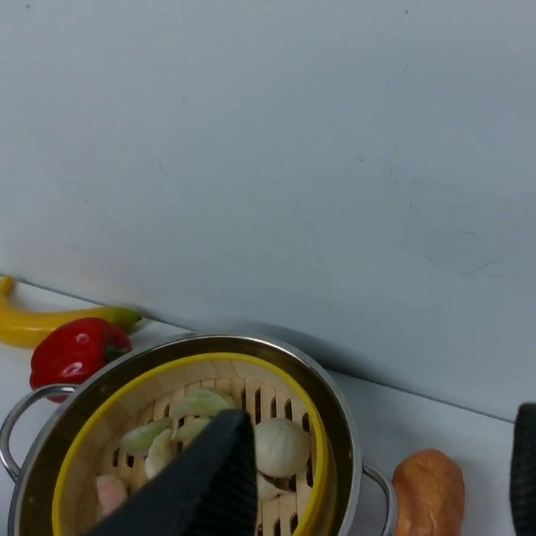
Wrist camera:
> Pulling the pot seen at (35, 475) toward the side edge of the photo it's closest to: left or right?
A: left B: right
A
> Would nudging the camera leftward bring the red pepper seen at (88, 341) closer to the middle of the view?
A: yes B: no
A
